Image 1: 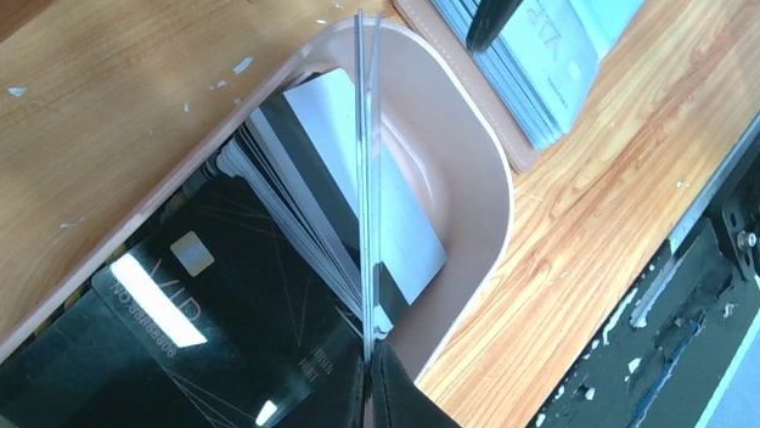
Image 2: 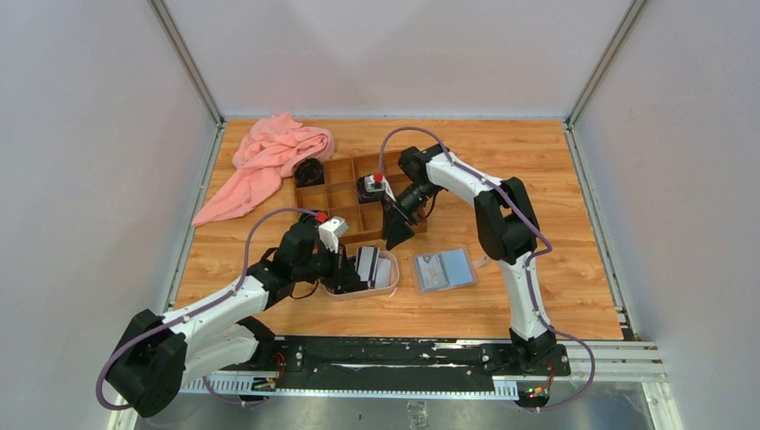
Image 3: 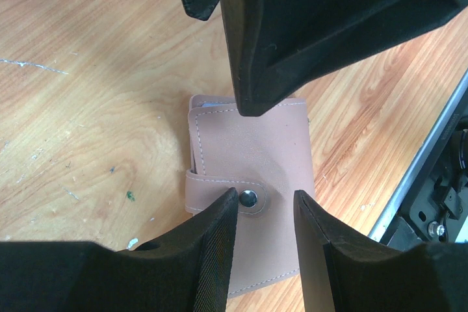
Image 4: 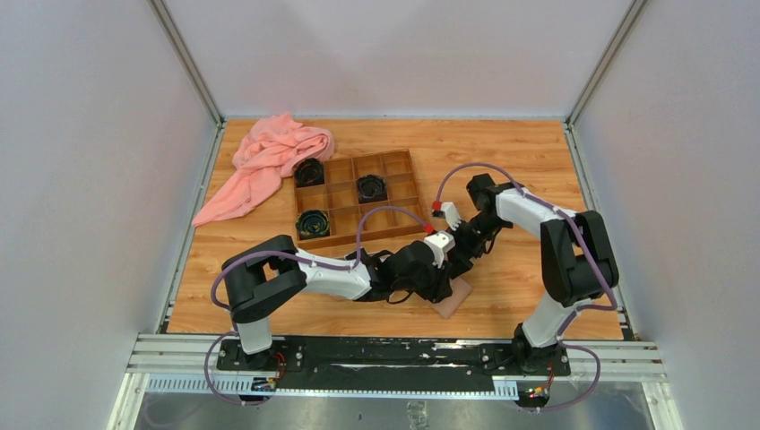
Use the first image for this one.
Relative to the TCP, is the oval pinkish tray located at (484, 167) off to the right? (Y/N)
Y
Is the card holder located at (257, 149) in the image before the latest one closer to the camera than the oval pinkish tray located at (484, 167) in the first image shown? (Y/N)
Y
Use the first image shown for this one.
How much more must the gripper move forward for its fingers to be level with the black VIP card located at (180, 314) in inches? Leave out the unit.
0.2
